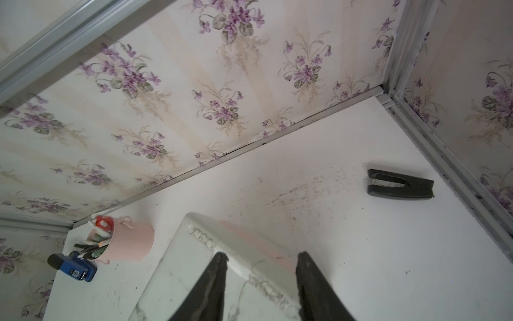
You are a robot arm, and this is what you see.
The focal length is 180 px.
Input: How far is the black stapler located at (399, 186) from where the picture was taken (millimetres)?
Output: 358 millimetres.
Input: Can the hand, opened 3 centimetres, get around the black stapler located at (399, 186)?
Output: No.
